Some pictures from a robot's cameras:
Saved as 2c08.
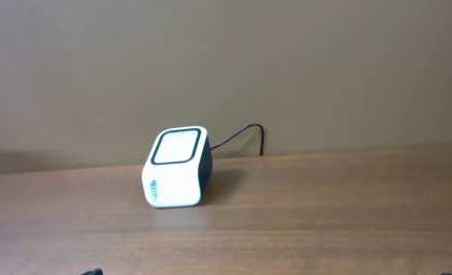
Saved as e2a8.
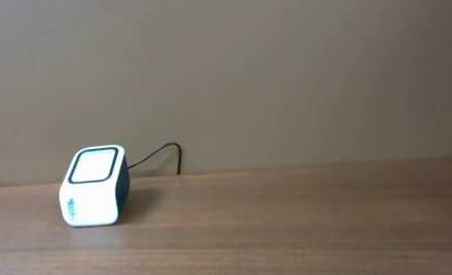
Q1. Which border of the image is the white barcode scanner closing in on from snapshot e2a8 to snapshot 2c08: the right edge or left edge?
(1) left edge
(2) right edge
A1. (2)

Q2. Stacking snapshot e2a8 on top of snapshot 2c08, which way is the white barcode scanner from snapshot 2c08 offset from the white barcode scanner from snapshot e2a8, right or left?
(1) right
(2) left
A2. (1)

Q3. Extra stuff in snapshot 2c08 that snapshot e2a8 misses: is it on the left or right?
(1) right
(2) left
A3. (2)

